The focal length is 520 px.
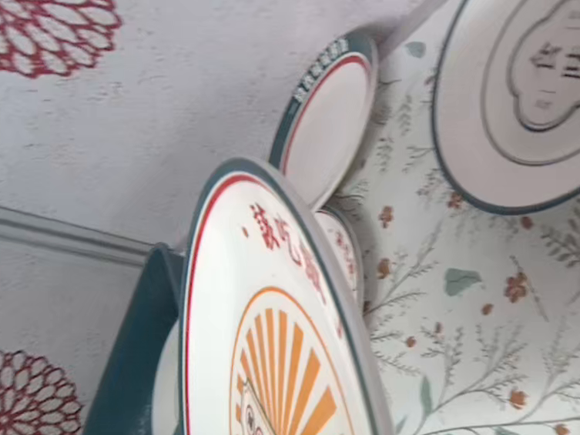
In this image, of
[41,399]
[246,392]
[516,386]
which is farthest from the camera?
[41,399]

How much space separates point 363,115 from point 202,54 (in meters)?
0.191

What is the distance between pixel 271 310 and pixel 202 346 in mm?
63

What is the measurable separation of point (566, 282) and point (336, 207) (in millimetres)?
246

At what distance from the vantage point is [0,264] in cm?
81.7

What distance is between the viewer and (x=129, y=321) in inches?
27.60

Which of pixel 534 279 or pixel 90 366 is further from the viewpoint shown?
pixel 90 366

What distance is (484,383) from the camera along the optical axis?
28.1 cm

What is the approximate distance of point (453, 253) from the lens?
0.332m

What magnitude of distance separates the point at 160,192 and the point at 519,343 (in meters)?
0.583

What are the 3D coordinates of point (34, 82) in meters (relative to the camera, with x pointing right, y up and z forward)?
(-0.236, 0.115, 0.605)

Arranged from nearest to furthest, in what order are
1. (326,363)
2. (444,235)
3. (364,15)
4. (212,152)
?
1. (326,363)
2. (444,235)
3. (364,15)
4. (212,152)

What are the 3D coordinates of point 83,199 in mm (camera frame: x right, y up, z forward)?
(-260, 13, 787)

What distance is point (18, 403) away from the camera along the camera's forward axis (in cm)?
75.6

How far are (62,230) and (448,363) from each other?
67.8cm

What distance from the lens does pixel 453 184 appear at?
0.322 m

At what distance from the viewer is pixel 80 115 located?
642 millimetres

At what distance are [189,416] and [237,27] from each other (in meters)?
0.381

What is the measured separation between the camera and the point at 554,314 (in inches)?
9.91

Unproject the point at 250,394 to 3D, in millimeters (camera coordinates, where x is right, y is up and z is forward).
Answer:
(-12, -58, 182)

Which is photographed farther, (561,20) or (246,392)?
(561,20)

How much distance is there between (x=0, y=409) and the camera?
74.4cm

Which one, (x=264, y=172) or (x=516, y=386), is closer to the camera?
(x=264, y=172)
